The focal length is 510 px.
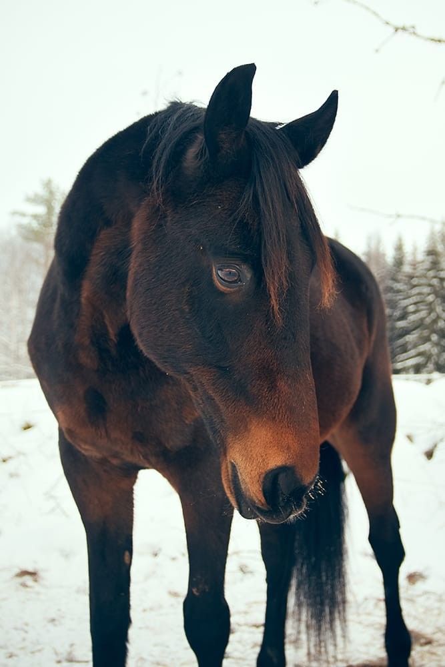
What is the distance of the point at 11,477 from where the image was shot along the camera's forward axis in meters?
5.43

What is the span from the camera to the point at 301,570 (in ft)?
10.6

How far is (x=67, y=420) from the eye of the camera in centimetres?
211

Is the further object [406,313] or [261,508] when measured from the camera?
[406,313]

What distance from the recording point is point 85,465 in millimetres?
2320

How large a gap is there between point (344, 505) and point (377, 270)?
35.1 meters

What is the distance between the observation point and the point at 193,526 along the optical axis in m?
2.12

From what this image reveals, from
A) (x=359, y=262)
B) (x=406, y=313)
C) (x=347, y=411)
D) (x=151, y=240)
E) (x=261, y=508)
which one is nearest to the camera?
(x=261, y=508)

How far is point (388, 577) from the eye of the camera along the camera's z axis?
126 inches

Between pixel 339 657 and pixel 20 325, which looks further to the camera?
pixel 20 325

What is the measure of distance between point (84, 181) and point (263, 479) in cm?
137

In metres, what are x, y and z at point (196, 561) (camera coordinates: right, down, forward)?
(-0.11, 0.94, 2.13)

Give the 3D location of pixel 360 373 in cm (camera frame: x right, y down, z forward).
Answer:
(86, 25, 319)

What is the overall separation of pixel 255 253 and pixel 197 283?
0.22 metres

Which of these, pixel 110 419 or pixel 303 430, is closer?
pixel 303 430

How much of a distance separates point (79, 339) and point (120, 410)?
1.07 ft

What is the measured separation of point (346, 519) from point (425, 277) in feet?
71.1

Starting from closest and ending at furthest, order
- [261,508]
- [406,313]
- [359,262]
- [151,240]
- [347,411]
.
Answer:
[261,508], [151,240], [347,411], [359,262], [406,313]

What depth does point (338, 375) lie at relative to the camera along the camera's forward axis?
113 inches

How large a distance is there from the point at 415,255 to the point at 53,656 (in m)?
31.3

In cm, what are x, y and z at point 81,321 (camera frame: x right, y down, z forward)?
(-56, -5, 205)

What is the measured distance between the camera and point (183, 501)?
2143 mm

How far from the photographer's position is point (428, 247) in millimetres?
22312
